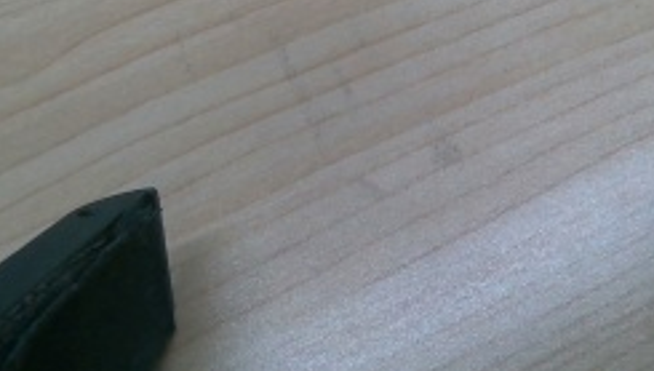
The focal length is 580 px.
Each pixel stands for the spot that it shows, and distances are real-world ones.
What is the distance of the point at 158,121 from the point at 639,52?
0.099 m

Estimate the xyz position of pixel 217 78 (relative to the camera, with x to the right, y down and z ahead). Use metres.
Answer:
(-0.022, -0.022, 0.122)

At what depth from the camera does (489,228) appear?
0.102m

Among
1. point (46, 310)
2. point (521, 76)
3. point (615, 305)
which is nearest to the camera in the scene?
point (46, 310)

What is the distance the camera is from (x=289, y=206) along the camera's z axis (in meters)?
0.108

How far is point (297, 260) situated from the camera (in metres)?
0.103

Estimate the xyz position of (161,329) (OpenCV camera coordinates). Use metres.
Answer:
(-0.025, 0.022, 0.093)

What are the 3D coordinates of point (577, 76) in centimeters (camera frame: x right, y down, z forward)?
(5.1, -2.2, 11.3)

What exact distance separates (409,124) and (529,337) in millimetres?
45

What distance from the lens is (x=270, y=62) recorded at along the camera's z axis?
4.82 inches

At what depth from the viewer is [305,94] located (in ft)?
0.387

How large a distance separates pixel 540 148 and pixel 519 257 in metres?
0.023

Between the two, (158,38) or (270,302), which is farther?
(158,38)

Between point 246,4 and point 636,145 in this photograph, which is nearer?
point 636,145

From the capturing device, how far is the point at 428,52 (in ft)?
0.392

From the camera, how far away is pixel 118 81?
0.124m

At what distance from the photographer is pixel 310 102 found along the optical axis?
117mm

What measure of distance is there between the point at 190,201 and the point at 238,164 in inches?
0.44

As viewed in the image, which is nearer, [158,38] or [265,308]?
[265,308]

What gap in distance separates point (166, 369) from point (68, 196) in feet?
0.129

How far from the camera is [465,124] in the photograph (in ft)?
0.365

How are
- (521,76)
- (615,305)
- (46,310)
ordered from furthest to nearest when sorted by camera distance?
(521,76)
(615,305)
(46,310)

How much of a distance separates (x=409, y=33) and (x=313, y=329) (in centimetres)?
6.5
